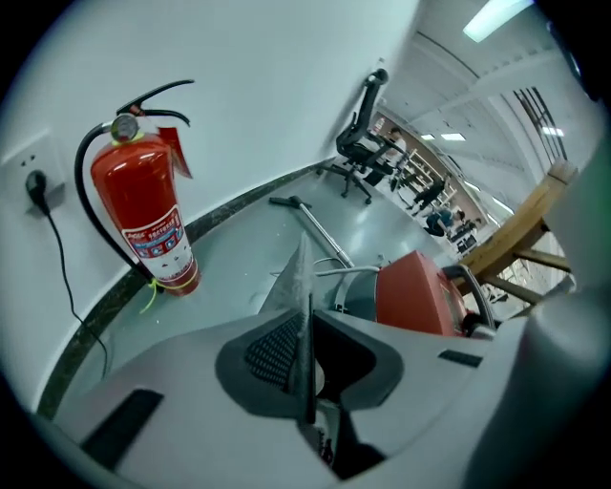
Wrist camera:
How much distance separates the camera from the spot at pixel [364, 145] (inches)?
Looks like 41.3 inches.
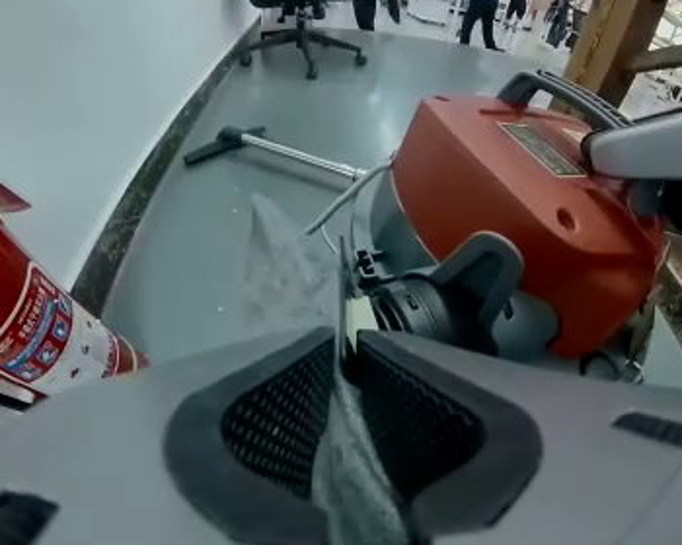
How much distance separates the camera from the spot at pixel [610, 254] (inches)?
Looks like 4.5 inches.
